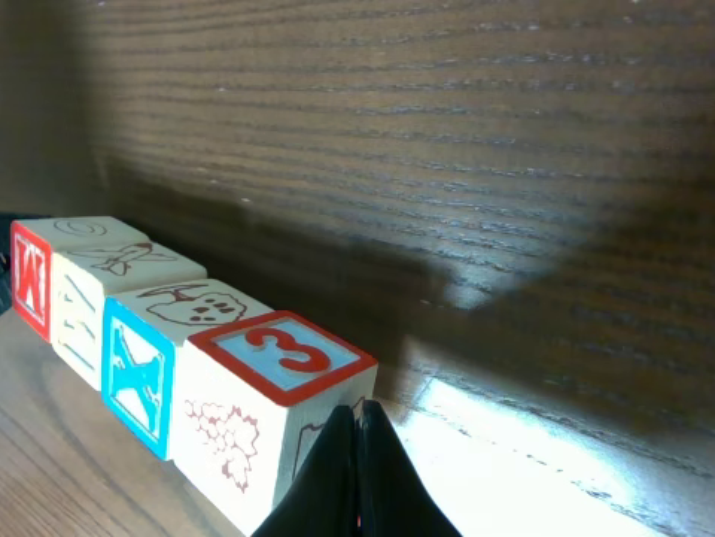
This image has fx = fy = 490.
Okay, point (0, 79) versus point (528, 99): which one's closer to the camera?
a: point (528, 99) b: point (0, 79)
a
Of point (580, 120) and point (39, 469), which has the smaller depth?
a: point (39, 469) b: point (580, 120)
b
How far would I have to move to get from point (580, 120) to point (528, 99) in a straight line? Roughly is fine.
1 centimetre
